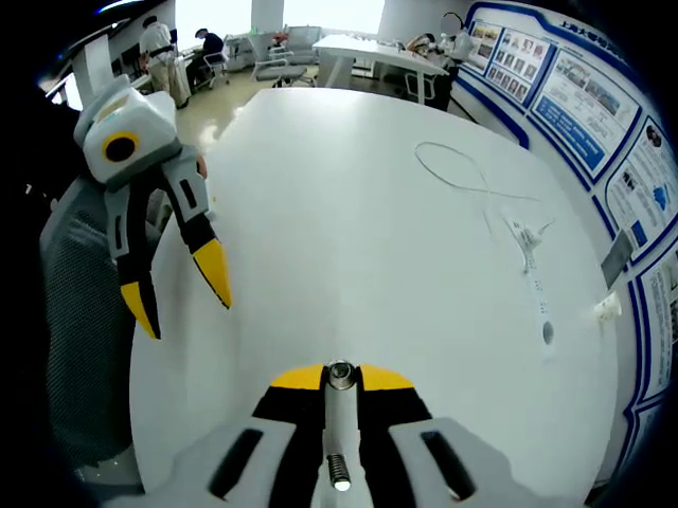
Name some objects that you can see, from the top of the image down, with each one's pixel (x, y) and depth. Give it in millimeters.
gray office chair: [410, 78], 1502 mm
white table: [338, 243], 259 mm

